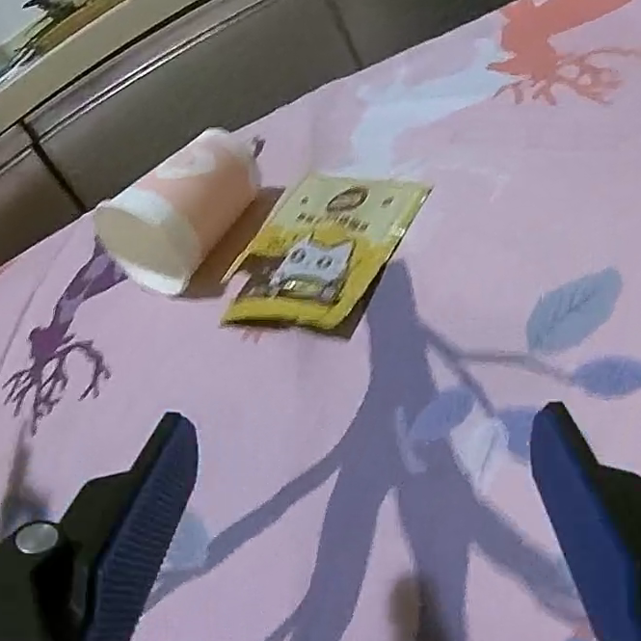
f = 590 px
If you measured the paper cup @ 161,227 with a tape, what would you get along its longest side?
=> The overall length of the paper cup @ 161,227 works out to 3.8 in.
